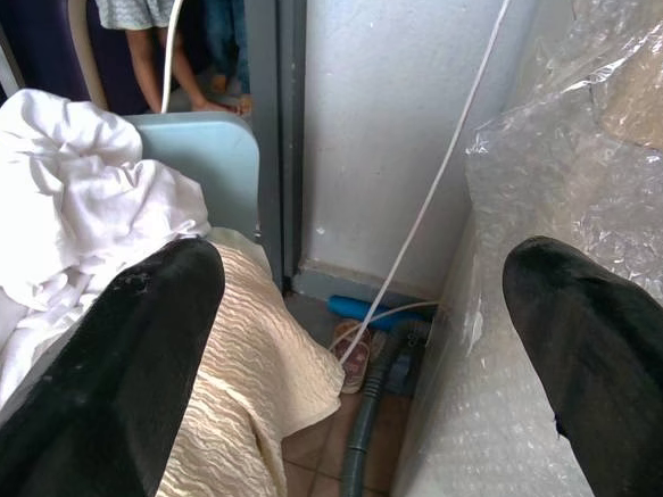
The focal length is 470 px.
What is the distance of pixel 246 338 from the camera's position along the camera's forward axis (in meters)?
0.289

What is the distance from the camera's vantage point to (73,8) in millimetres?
1108

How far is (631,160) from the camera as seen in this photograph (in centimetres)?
14.8

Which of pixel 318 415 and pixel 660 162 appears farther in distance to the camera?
pixel 318 415

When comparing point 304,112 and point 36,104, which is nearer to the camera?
point 36,104

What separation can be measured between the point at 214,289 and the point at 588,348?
0.073 meters

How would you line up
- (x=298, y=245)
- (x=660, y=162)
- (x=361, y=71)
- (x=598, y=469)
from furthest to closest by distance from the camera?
(x=298, y=245), (x=361, y=71), (x=660, y=162), (x=598, y=469)

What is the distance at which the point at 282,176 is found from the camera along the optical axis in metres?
0.876

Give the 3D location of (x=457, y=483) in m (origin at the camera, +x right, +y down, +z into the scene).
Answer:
(0.085, 0.158, 0.311)

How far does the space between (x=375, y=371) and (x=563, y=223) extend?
80.5cm

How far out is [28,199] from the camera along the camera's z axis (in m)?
0.280

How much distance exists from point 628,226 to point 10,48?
1297mm

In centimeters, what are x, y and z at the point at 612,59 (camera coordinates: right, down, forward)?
(9.1, -6.1, 14.6)

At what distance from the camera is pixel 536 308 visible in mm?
89

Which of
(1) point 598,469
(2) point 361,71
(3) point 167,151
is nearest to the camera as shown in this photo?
(1) point 598,469

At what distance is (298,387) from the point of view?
333mm

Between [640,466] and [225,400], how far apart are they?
216 mm

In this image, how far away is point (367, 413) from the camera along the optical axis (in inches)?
35.39

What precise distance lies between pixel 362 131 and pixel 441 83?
0.161 metres

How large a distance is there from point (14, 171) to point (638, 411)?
0.331 m

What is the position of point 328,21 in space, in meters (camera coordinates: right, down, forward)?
(-0.006, -0.359, 0.722)

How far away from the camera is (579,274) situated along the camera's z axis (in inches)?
3.09

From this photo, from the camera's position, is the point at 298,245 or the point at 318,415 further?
the point at 298,245
